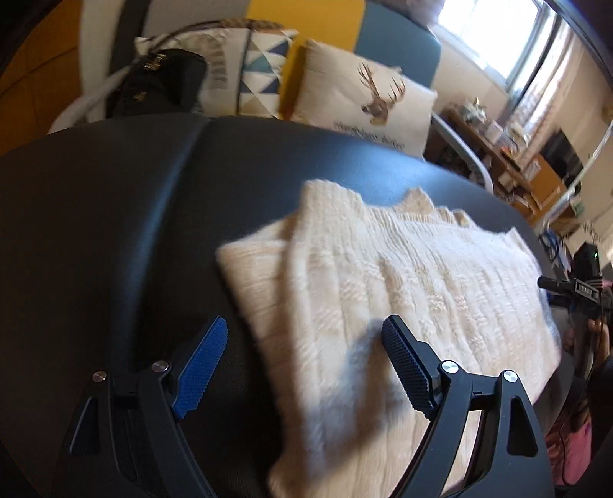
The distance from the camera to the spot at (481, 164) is 571 millimeters.
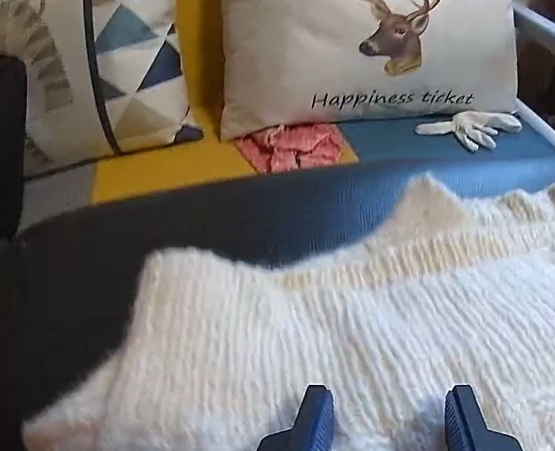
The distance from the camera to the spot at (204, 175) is 589 millimeters.
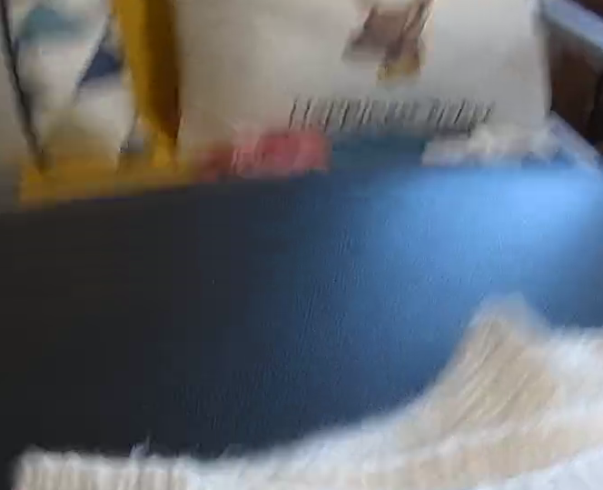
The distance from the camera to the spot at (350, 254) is 245 millimeters.
